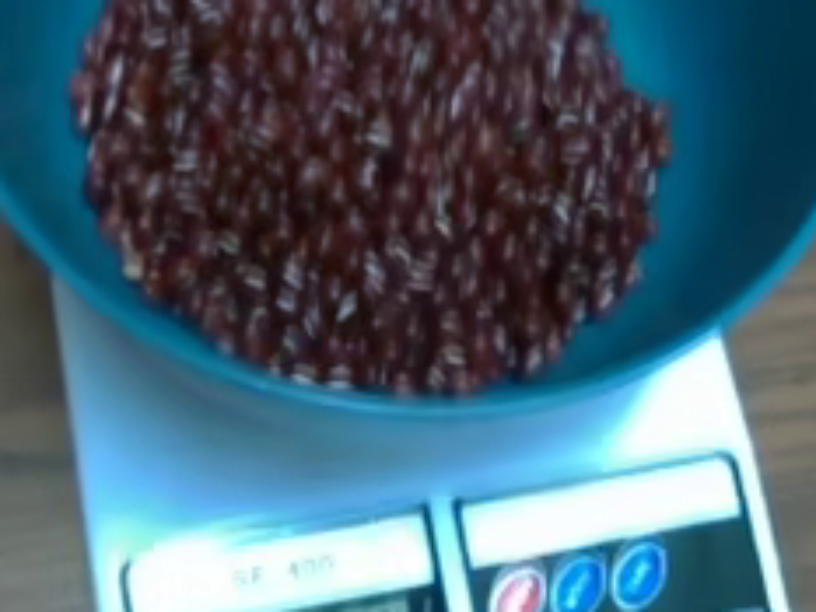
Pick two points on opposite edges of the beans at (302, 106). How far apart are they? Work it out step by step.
Actual size ≈ 12.9 cm
Edge pixels: (102, 7), (638, 274)
Size in pixels = √((638 - 102)² + (274 - 7)²) = 599 px
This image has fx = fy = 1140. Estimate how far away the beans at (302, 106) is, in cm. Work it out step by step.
Depth = focal length · actual size / size in pixels = 1140 · 12.9 / 599 = 24.6 cm
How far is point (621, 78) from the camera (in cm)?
26.3
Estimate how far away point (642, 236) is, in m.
0.246
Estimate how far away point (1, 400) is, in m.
0.272
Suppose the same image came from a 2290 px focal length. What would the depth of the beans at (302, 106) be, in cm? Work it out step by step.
Depth = focal length · actual size / size in pixels = 2290 · 12.9 / 599 = 49.3 cm
